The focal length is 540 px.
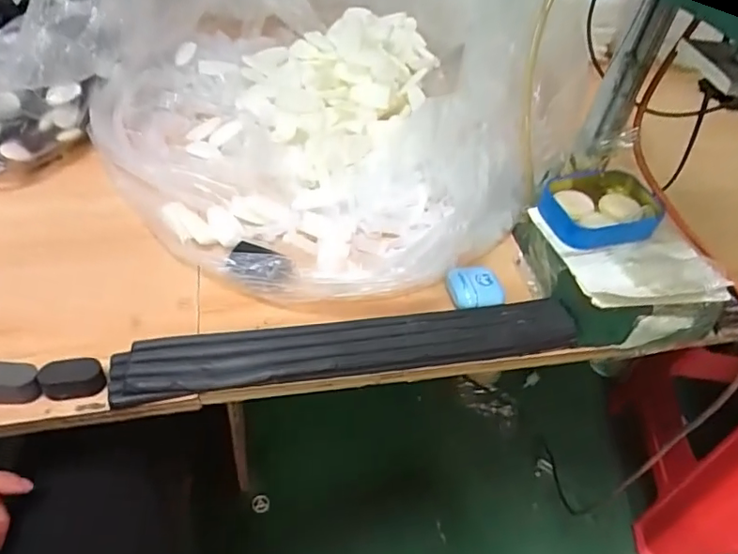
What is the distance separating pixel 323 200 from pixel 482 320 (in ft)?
0.639

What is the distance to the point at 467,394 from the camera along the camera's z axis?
4.242ft

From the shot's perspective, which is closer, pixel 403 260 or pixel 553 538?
pixel 403 260

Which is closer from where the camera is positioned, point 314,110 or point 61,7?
point 61,7

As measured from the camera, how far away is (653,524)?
1.015 meters

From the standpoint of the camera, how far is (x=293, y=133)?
23.29 inches

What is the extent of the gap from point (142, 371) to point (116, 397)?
22mm

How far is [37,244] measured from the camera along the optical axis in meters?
0.471

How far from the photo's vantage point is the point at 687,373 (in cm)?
121.8

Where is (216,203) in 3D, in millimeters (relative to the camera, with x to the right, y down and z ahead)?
(-143, -69, 507)

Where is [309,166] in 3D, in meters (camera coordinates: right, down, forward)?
(-0.060, -0.112, 0.547)

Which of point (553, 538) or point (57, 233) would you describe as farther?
point (553, 538)

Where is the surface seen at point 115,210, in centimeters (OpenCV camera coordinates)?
(-23.8, -6.2, 50.8)

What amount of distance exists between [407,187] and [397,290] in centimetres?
15.0

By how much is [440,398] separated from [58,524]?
0.959 meters

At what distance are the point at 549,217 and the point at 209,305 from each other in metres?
0.320

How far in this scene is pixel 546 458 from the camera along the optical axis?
1178mm

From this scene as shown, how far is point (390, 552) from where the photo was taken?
1052mm

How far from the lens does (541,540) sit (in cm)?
103.1

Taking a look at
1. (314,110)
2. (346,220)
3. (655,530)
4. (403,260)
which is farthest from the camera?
(655,530)

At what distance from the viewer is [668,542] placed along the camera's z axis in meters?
1.004

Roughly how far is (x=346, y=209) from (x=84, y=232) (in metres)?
0.238

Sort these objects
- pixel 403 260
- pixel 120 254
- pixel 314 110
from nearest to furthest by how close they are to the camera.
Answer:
1. pixel 403 260
2. pixel 120 254
3. pixel 314 110
